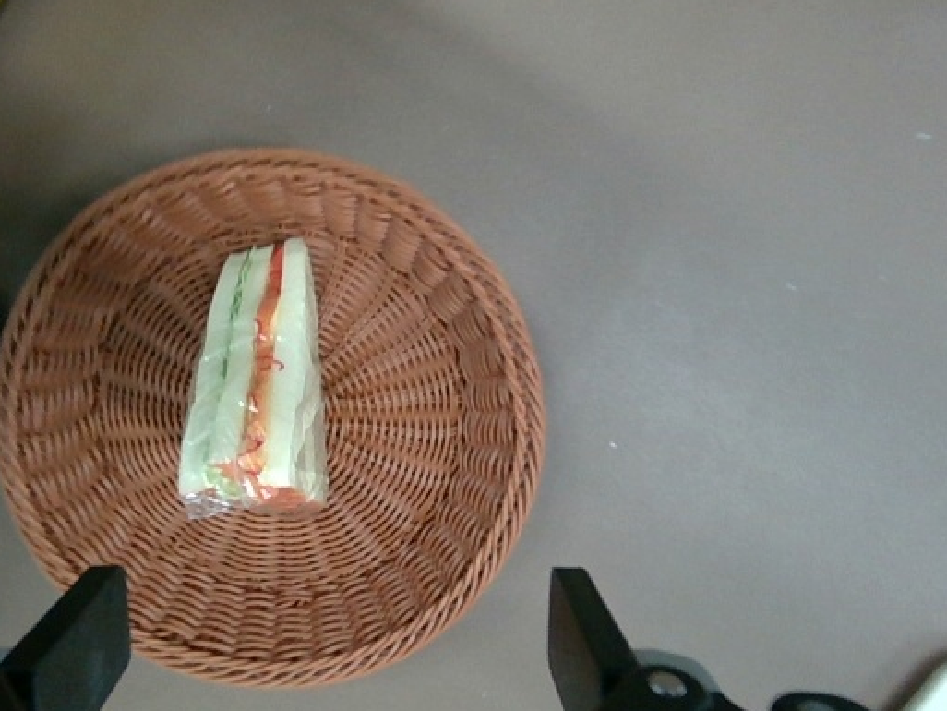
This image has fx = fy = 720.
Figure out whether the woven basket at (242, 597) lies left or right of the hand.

left

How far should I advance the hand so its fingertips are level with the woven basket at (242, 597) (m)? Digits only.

0.243

